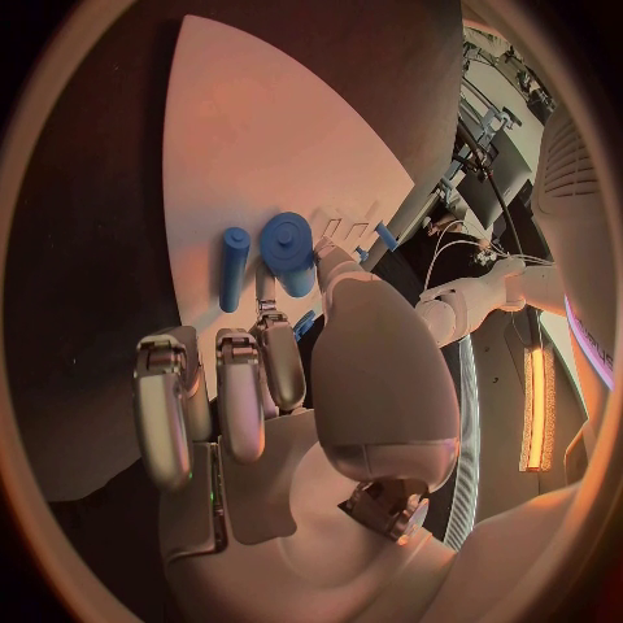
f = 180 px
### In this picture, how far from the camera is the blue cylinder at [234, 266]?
Around 86 mm.

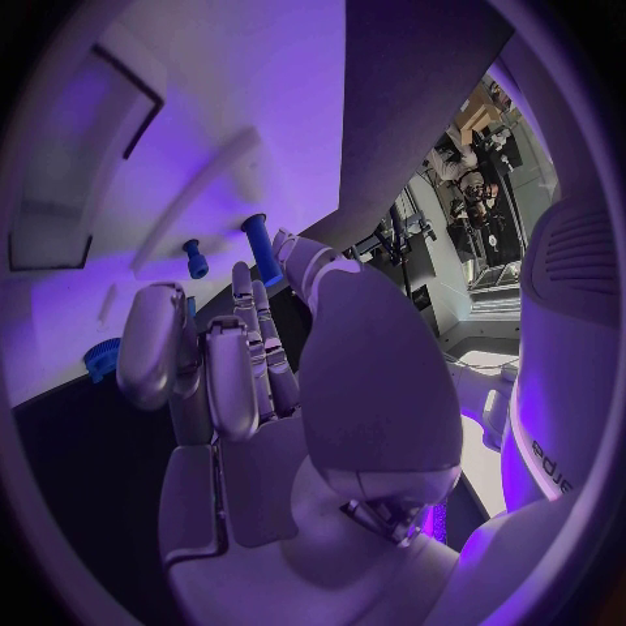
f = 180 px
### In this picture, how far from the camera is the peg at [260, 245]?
Around 122 mm.

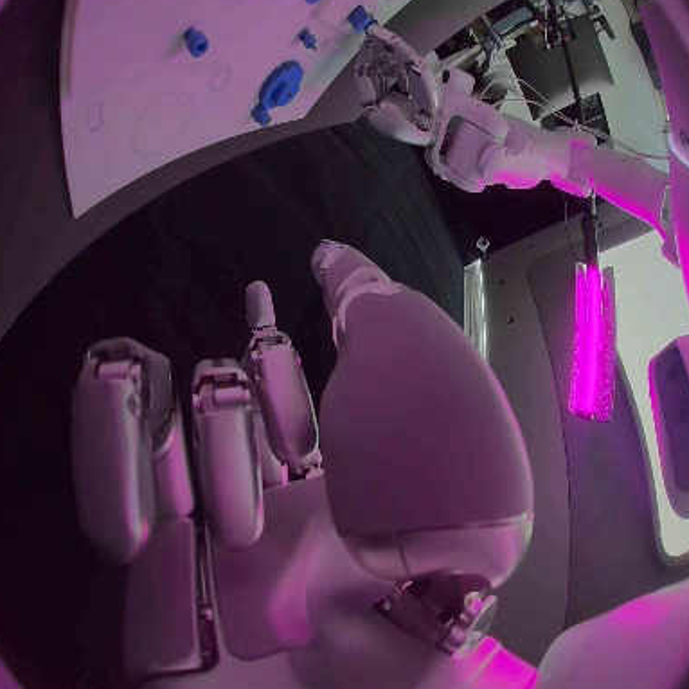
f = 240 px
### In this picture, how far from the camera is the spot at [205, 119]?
Around 187 mm.

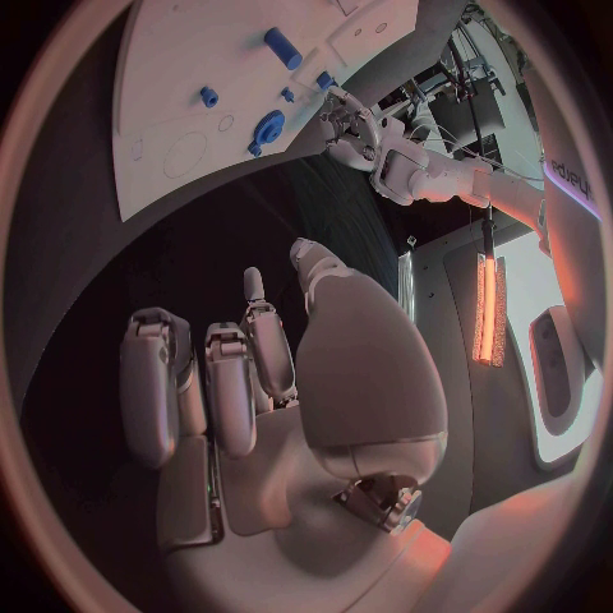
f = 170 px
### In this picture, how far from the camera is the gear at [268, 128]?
Around 225 mm.

